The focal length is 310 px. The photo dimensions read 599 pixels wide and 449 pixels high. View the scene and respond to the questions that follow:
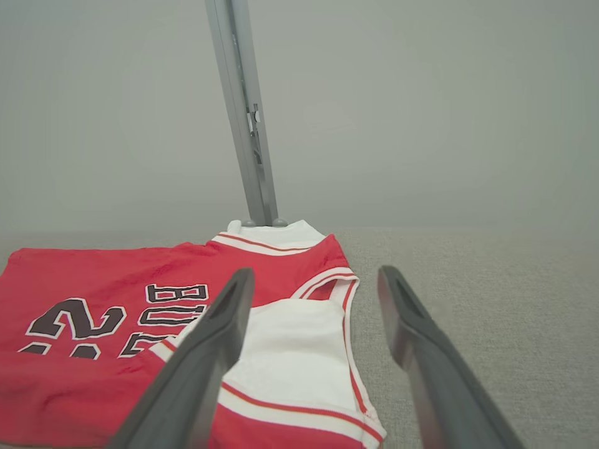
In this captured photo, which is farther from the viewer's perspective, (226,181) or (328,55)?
(226,181)

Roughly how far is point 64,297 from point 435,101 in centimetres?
64.3

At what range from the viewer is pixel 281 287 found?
0.294m

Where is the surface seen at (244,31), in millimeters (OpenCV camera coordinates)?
(-103, -360, 604)

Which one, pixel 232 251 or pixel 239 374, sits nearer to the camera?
pixel 239 374

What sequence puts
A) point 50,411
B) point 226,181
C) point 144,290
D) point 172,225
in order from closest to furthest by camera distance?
point 50,411, point 144,290, point 226,181, point 172,225

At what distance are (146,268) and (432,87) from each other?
0.561m

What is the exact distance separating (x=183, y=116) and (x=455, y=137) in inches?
22.25

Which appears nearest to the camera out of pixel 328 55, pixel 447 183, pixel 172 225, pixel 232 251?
pixel 232 251

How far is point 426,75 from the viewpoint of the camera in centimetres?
56.8

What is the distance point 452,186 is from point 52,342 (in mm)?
683

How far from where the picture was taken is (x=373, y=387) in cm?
19.9

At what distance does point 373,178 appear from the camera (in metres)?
0.676

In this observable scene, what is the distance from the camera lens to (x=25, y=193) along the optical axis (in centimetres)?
88.7

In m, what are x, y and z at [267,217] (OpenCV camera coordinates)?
(-0.081, -0.016, 0.785)

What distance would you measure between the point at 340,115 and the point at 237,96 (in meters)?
0.214

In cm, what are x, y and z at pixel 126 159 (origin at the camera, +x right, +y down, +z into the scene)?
(-41.8, -15.5, 77.0)

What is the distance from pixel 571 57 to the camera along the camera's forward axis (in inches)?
19.87

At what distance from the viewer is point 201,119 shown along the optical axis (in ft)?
2.260

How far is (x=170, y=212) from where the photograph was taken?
0.818 m

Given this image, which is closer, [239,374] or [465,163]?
[239,374]

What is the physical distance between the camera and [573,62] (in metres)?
0.506

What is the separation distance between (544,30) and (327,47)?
1.186ft
